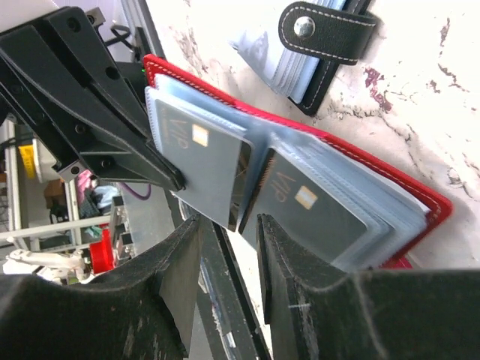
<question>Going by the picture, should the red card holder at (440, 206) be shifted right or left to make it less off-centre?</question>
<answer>left</answer>
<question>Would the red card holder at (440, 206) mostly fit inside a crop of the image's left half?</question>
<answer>no</answer>
